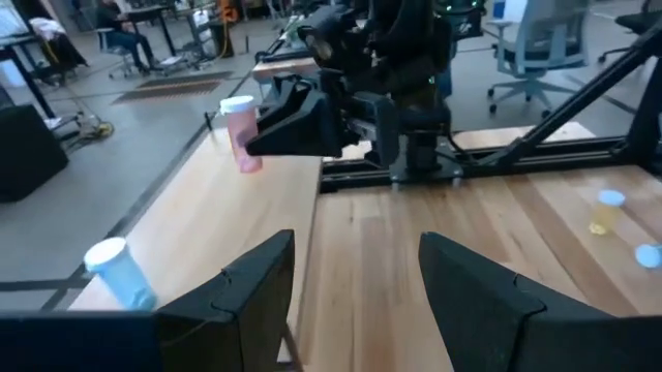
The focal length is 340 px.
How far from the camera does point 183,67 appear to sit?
5205 mm

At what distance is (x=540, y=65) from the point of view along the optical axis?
8.165 feet

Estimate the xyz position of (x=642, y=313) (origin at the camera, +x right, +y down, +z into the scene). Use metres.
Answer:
(0.331, 0.133, 0.355)

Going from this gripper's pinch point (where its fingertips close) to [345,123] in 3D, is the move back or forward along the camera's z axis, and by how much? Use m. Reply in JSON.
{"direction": "forward", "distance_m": 0.186}

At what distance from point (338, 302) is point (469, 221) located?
23.7 cm

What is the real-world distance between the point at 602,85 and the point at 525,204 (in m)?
0.209

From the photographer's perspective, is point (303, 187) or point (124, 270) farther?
point (303, 187)

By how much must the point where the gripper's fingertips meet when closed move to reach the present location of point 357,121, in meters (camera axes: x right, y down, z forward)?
(0.011, -0.078, 0.182)

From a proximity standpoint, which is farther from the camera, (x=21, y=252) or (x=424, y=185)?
(x=21, y=252)

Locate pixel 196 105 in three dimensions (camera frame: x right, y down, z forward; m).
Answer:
(-1.576, -0.955, 3.830)

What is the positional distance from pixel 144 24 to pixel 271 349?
6686mm

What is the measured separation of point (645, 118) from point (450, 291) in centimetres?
65.7

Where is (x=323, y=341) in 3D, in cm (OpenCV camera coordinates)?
(-1.1, 17.2, 37.7)

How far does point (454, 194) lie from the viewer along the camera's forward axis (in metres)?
0.569

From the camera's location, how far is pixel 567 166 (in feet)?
1.906

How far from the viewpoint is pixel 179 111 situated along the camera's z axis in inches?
148.94

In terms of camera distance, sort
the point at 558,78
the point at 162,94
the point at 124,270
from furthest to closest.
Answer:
the point at 162,94 → the point at 558,78 → the point at 124,270

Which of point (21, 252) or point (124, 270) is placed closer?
point (124, 270)

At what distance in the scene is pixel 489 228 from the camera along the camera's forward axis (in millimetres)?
489

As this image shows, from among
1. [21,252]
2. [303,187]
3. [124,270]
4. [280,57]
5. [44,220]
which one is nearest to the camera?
[124,270]

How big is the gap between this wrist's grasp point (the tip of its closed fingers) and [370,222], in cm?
43.2

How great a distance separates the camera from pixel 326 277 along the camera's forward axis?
454 mm

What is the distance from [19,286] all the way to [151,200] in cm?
81.6

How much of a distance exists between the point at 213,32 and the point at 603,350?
243.48 inches

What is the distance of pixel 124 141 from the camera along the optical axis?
129.09 inches

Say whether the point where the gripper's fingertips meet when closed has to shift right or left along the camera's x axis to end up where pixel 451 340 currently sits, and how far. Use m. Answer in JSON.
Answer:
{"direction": "right", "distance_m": 0.020}

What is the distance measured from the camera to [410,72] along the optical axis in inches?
12.48
